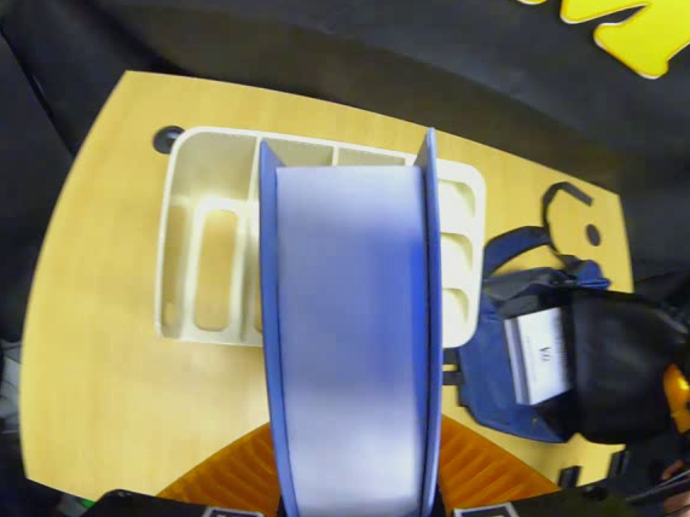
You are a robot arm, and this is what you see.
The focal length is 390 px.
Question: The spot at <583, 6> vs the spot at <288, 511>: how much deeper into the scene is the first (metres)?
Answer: 0.246

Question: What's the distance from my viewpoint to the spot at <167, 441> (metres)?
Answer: 0.404

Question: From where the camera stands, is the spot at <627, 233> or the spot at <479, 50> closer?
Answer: spot at <479, 50>

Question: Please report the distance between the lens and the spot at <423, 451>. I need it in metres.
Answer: 0.088

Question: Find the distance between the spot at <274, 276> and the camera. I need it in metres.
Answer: 0.092

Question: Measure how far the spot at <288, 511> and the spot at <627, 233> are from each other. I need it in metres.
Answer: 0.923

